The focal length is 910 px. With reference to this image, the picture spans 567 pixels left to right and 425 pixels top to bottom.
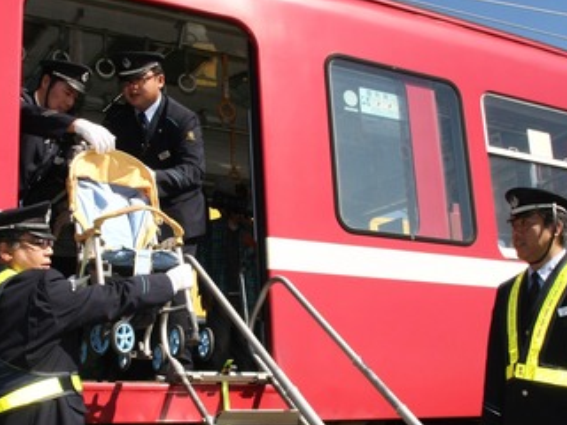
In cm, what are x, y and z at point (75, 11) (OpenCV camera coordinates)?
(-117, -113, 505)

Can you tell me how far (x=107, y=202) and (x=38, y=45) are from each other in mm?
2037

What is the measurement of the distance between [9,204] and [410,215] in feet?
7.44

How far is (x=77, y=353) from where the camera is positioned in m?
3.45

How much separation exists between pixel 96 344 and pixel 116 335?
17 cm

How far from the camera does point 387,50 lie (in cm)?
528

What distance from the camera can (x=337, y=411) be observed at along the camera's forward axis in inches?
179

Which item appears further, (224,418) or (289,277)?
(289,277)

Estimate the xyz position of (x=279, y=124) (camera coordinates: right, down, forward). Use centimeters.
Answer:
(-3, -45, 471)

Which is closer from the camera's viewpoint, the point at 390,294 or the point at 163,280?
the point at 163,280

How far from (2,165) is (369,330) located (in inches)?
81.0

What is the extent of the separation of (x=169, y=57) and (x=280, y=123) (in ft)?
5.38

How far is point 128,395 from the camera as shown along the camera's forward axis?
3859 millimetres

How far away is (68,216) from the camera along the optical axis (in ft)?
13.9

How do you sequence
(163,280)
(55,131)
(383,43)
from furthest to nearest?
1. (383,43)
2. (55,131)
3. (163,280)

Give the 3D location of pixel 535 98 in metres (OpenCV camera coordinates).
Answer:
(1.57, -0.71, 5.92)

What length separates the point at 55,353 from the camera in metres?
3.29

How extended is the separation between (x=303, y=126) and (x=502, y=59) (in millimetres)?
1688

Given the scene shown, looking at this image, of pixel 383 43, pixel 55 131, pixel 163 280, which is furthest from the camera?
pixel 383 43

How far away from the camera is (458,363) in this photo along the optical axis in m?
5.10

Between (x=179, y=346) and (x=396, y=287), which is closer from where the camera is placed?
(x=179, y=346)

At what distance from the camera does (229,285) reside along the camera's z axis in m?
5.80

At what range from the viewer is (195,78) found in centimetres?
611
